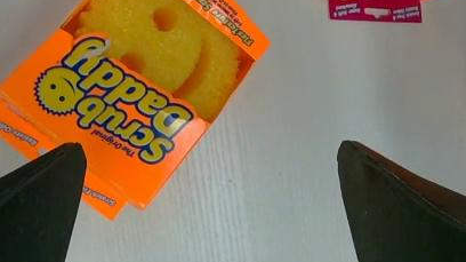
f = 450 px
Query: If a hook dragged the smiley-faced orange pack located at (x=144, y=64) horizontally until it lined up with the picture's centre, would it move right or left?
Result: right
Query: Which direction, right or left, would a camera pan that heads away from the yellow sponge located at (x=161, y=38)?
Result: right
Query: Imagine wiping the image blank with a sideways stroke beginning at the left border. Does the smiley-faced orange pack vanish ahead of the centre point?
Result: yes
